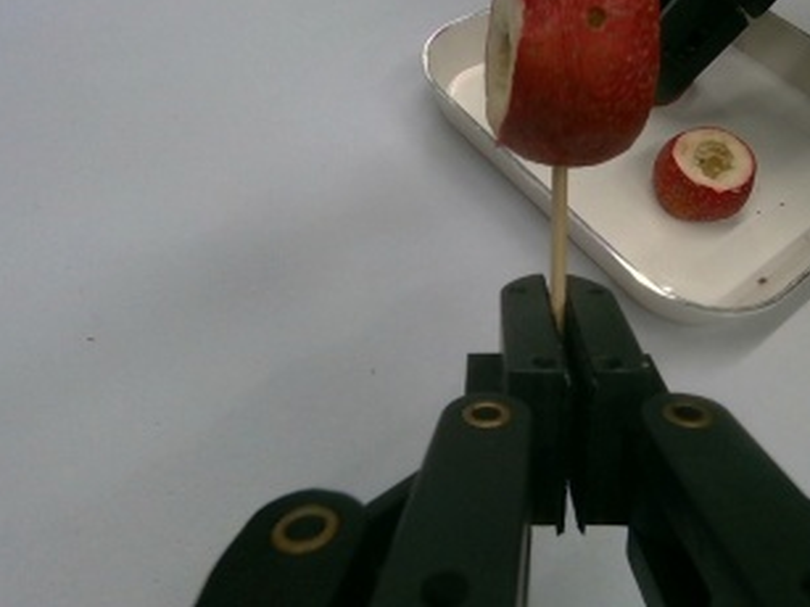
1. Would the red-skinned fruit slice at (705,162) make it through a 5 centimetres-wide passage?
yep
